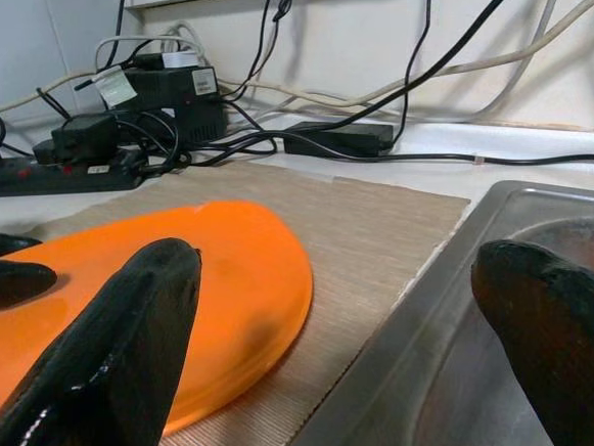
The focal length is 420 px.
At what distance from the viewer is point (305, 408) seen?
0.178 metres

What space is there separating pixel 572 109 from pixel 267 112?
38.7cm

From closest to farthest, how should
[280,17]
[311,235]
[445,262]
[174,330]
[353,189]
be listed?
1. [174,330]
2. [445,262]
3. [311,235]
4. [353,189]
5. [280,17]

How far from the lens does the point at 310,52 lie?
0.550 metres

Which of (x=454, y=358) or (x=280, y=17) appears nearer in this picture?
(x=454, y=358)

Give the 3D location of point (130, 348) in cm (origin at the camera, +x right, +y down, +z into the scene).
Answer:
(-2.5, 1.9, 6.3)

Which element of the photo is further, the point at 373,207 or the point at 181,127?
the point at 181,127

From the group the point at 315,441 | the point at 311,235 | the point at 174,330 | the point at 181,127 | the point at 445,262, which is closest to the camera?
the point at 174,330

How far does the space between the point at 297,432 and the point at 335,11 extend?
489 millimetres

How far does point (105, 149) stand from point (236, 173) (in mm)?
150

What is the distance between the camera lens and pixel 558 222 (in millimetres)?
315

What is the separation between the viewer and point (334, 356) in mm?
205

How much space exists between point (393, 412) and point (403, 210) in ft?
0.689

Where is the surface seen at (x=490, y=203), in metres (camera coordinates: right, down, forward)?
(0.167, -0.017, 0.347)

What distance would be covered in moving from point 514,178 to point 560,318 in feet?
1.232

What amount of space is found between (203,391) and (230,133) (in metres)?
0.515

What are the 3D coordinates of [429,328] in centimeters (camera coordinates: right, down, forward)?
(7.1, 5.6, 21.5)

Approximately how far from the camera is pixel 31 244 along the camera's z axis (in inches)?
12.58

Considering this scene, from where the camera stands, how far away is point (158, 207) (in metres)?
0.406

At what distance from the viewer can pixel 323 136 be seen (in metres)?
0.500

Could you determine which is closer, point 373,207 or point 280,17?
point 373,207

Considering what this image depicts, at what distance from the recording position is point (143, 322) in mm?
67

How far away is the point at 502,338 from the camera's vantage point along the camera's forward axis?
0.087 meters
